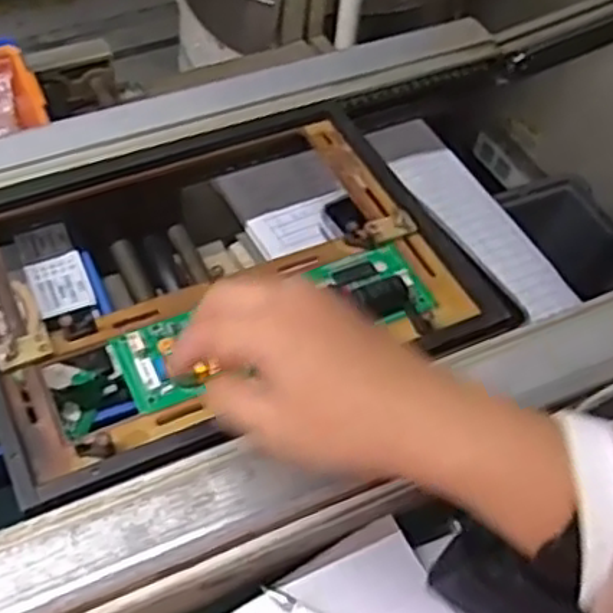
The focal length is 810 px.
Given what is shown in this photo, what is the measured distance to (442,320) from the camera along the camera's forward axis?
0.503 metres

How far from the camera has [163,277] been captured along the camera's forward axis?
58.3 centimetres

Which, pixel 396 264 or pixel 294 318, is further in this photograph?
pixel 396 264

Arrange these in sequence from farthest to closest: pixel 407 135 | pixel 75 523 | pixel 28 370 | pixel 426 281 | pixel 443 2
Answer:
pixel 443 2
pixel 407 135
pixel 426 281
pixel 28 370
pixel 75 523

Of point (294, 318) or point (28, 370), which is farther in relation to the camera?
point (28, 370)

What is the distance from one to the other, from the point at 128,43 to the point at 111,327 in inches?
82.12

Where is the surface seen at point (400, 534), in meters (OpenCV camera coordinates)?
(0.051, 0.125, 0.459)

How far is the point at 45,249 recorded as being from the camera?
1.956 feet

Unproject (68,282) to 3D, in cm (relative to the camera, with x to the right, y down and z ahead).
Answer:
(-17.3, -1.7, 57.7)

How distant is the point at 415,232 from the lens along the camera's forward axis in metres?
0.548

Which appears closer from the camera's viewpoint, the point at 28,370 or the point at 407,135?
the point at 28,370

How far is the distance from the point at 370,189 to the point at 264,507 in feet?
0.840

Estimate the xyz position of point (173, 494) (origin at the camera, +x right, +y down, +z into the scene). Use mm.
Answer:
(-66, 93, 404)

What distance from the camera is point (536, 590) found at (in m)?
0.340

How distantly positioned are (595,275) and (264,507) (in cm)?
104.1

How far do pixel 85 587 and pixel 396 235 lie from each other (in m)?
0.293

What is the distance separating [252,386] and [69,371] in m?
0.228

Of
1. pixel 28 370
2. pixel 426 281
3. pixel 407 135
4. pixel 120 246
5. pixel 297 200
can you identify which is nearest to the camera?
pixel 28 370

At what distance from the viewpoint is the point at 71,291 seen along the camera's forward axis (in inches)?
22.52

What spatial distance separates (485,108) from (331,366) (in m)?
1.371

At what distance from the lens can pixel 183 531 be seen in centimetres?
39.3

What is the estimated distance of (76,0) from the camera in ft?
7.267

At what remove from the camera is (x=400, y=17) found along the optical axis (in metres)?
1.191
